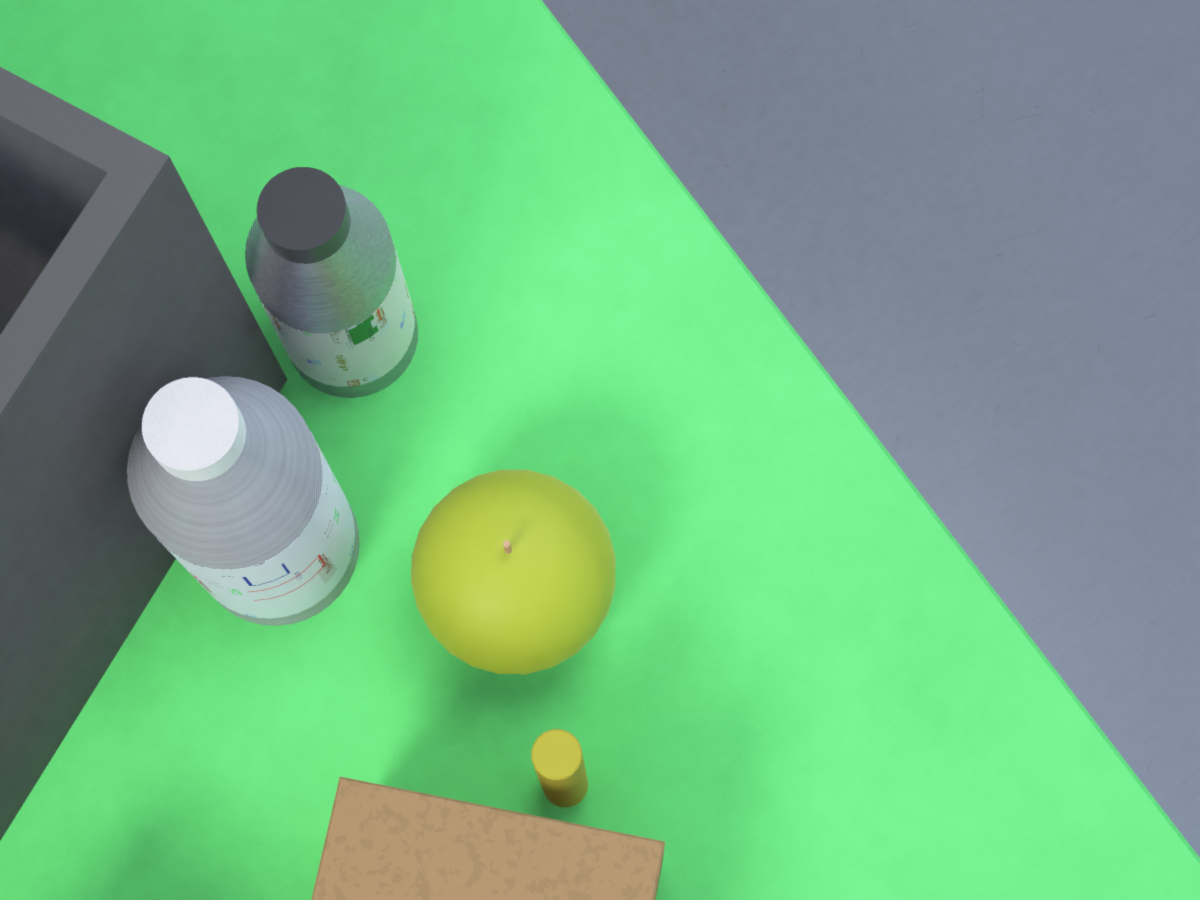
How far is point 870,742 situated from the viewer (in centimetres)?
80.2

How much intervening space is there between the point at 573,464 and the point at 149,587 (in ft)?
0.551

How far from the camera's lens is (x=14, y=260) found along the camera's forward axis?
2.764 feet

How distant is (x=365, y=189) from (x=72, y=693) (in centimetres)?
23.1

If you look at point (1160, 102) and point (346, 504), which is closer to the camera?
point (346, 504)

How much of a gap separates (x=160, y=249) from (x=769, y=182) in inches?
43.61

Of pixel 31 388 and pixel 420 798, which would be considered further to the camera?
pixel 420 798

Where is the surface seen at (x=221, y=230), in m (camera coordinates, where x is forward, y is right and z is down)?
(0.861, -0.152, -0.088)

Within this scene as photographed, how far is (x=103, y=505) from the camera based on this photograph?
0.725 m

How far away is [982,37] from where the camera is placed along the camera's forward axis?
1754 mm

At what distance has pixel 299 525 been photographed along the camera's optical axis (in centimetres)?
71.7

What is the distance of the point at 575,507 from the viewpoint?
0.769 m

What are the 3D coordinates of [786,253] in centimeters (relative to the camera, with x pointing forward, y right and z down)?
(170.7, 14.8, -15.6)

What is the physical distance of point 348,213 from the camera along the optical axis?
727 millimetres

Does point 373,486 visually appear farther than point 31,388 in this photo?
Yes

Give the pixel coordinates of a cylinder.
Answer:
(560, 767)

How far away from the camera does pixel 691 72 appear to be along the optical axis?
1.751m

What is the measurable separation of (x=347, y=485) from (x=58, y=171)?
20.8cm
